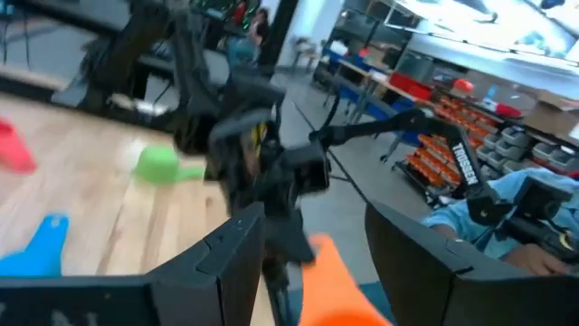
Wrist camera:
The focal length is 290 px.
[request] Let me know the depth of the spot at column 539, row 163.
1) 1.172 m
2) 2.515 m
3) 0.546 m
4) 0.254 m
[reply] 2
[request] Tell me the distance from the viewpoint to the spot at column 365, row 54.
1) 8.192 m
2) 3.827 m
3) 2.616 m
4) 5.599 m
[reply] 4
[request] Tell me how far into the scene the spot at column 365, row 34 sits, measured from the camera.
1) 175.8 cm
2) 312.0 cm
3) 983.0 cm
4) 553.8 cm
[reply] 4
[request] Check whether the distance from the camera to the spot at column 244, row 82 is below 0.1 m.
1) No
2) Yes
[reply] 1
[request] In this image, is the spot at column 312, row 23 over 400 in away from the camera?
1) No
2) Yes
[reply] 1
